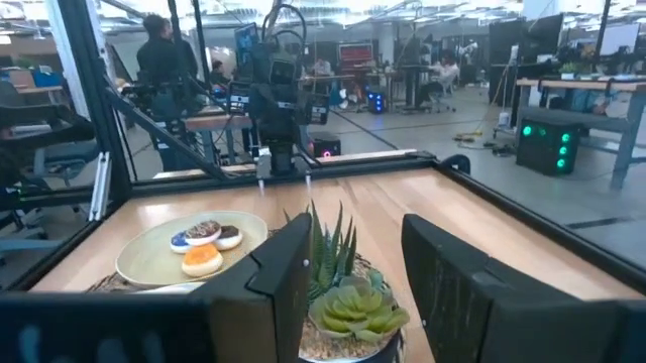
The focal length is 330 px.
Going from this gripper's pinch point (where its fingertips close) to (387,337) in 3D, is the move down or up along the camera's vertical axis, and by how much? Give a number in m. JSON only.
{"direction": "down", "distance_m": 0.087}

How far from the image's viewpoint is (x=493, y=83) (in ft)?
14.244

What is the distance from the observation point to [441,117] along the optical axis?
16.062ft

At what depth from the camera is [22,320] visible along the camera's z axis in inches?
1.38

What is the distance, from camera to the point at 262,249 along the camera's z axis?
0.080 m

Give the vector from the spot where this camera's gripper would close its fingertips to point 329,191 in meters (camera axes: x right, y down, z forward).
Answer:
(0.007, 0.003, 0.595)

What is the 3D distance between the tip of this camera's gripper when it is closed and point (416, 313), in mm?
285

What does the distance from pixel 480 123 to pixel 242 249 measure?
185.38 inches

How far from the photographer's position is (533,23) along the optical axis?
146.62 inches

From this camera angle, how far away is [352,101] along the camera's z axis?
5.100 m

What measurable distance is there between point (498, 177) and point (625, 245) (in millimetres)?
1229

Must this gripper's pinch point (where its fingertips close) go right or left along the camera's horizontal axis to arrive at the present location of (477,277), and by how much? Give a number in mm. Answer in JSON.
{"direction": "right", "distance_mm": 21}

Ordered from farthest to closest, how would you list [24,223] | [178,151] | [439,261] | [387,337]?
[24,223] → [178,151] → [387,337] → [439,261]

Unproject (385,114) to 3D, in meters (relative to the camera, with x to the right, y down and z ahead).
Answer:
(1.004, -1.051, 5.172)

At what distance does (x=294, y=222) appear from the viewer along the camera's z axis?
10.3 cm

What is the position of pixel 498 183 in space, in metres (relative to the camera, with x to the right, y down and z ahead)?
(1.614, 0.019, 2.977)

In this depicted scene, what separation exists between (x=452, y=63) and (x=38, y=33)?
16.512ft

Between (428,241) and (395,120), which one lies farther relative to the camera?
(395,120)

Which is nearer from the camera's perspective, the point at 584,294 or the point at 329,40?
the point at 584,294

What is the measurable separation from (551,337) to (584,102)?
405.3 cm

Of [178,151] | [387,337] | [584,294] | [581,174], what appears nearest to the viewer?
[387,337]

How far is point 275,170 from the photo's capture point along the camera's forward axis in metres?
0.776

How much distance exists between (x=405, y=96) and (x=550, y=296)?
5.299 meters

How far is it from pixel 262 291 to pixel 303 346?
19.3cm

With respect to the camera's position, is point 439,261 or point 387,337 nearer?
point 439,261

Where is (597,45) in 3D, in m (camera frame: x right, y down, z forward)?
(2.588, -1.269, 3.045)

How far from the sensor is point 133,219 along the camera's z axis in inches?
24.65
